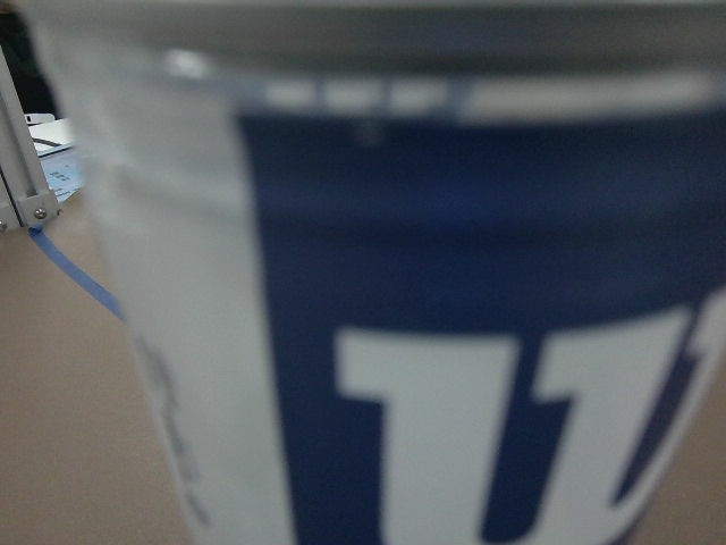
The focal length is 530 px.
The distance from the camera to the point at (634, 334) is 6.7 inches.
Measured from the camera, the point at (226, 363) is 6.5 inches away.
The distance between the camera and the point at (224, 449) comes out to 6.7 inches.
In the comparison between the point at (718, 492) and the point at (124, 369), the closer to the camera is the point at (718, 492).
